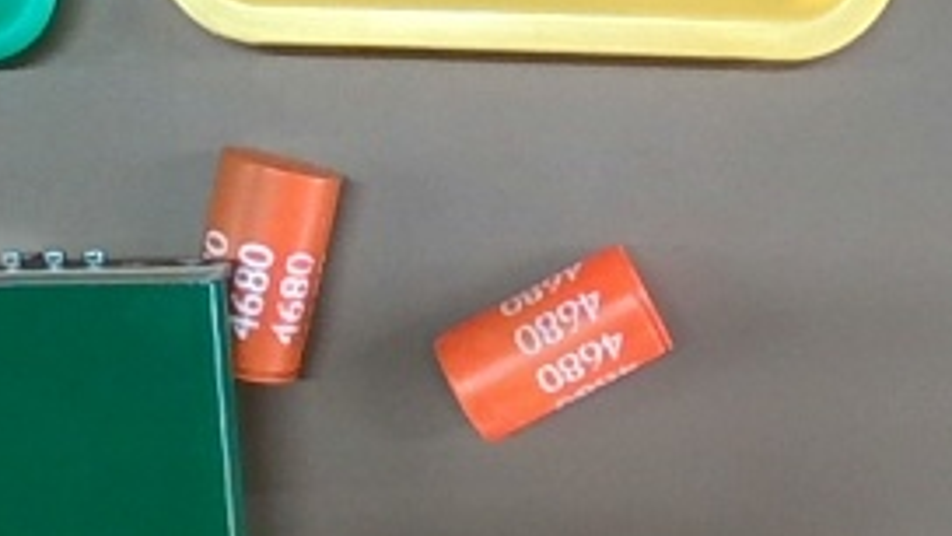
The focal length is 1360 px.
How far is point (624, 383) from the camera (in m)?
0.55
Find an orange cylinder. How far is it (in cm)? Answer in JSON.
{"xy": [554, 345], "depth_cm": 50.4}
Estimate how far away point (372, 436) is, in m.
0.55
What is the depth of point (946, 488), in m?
0.56
